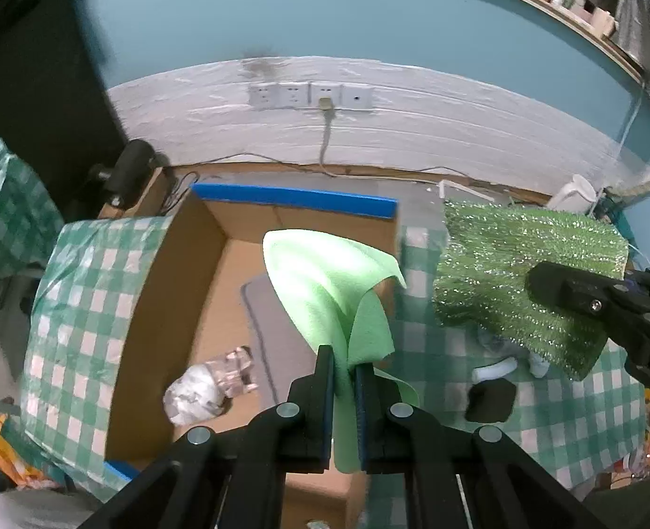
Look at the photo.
Prompt: When you look at this photo, can you tell me which of the two, the spot at <285, 145> or the spot at <286, 328>, is positioned farther away from the camera that took it?
A. the spot at <285, 145> B. the spot at <286, 328>
Response: A

Prompt: Say the depth of the spot at <322, 452>.
A. 115 millimetres B. 201 millimetres C. 66 millimetres D. 352 millimetres
Response: C

Prompt: What's the depth of the spot at <431, 45> in this frame?
A. 521 millimetres B. 286 millimetres
Response: A

Prompt: checking depth order, the spot at <268, 211> or the spot at <178, 163> nearer the camera?
A. the spot at <178, 163> B. the spot at <268, 211>
Response: B

Prompt: please estimate depth for the spot at <341, 261>
A. 77 millimetres B. 125 millimetres
Response: B

Prompt: Q: distance between the spot at <322, 452> and the spot at <431, 45>?
A. 787 millimetres B. 1592 millimetres C. 389 millimetres D. 192 millimetres
Response: A

Prompt: Distance from the spot at <341, 261> to the spot at <268, 211>?
A. 320 millimetres B. 198 millimetres
Response: B

